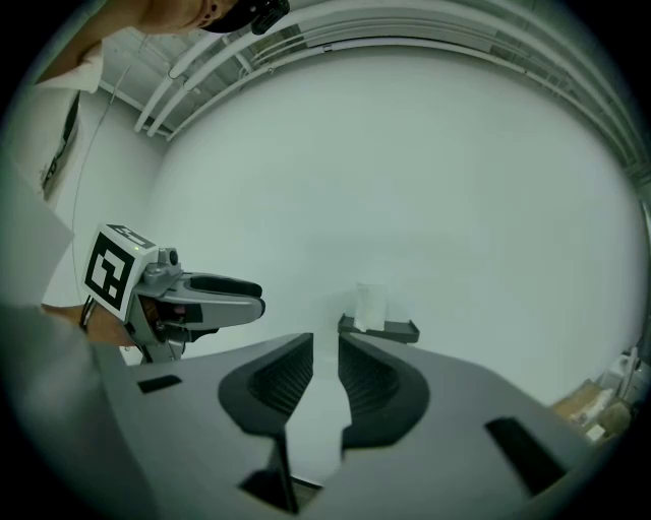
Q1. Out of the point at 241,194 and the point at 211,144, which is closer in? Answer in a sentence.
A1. The point at 241,194 is closest.

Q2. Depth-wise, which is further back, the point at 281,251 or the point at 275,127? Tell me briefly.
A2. Farther: the point at 275,127

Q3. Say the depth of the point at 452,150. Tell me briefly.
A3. 33.3 centimetres, roughly.

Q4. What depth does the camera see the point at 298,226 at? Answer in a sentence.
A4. It's roughly 43.5 centimetres from the lens.

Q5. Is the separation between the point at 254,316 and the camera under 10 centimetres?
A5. no

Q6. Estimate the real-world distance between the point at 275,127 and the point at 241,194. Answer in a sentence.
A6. My estimate is 33.0 centimetres.

